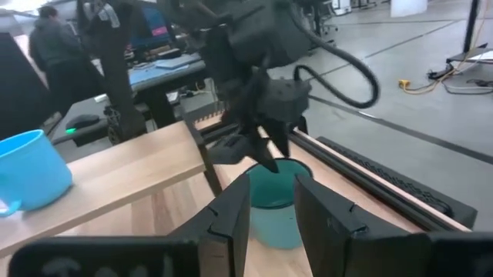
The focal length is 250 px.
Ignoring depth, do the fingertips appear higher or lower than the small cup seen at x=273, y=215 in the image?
higher
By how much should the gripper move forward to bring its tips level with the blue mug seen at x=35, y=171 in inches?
roughly 7.6 in
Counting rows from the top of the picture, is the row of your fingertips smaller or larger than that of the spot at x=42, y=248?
smaller
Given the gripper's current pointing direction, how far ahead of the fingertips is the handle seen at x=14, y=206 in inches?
roughly 6.7 in
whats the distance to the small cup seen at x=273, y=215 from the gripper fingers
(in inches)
roughly 9.2 in
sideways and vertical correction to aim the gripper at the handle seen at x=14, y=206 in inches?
left: 12.2 in, then down: 5.4 in
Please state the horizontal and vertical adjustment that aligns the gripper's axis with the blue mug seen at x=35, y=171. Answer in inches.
left: 11.5 in, then down: 3.9 in
